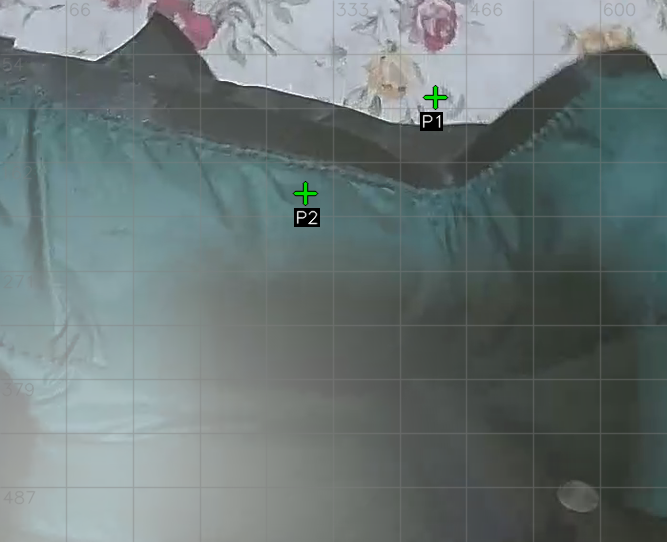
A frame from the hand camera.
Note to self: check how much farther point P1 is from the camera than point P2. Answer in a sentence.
Point P1 sits deeper in the scene than point P2, by 0.055 m.

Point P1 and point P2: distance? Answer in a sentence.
Point P1 and point P2 sit about 0.076 m from each other.

